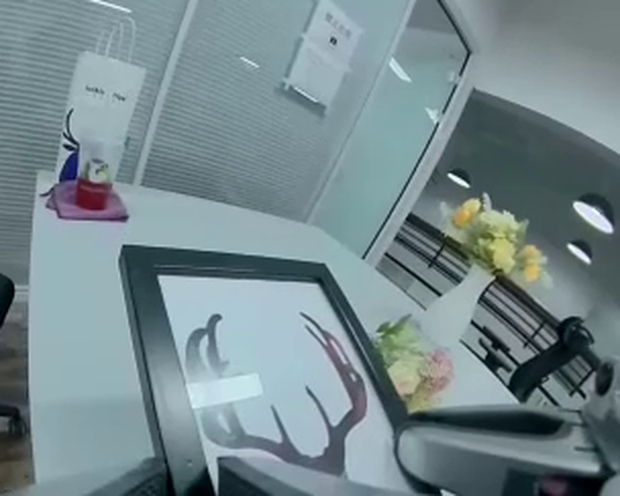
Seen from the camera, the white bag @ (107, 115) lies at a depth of 50.0 cm.
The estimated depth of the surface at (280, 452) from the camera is 11.5 cm.
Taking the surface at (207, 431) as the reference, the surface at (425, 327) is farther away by 65.5 cm.
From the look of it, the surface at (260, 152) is 150.2 cm from the camera.
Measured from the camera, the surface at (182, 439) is 9.3 cm away.
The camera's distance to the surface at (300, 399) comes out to 14.2 cm.
